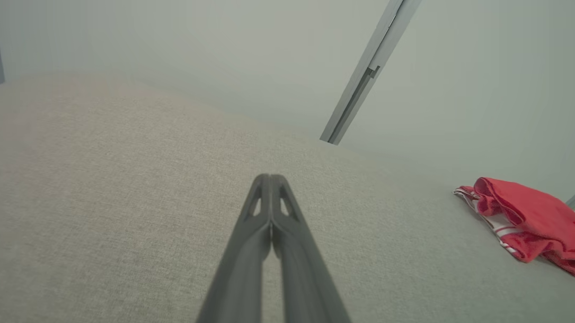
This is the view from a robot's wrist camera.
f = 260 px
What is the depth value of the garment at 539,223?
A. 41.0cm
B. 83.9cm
A
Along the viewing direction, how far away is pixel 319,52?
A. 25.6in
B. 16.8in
A
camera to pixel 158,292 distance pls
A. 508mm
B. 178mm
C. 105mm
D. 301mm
B
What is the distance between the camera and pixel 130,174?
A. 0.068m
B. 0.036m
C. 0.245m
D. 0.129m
C
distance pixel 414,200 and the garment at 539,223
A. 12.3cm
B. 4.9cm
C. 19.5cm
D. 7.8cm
C
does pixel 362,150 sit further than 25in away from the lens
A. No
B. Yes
B
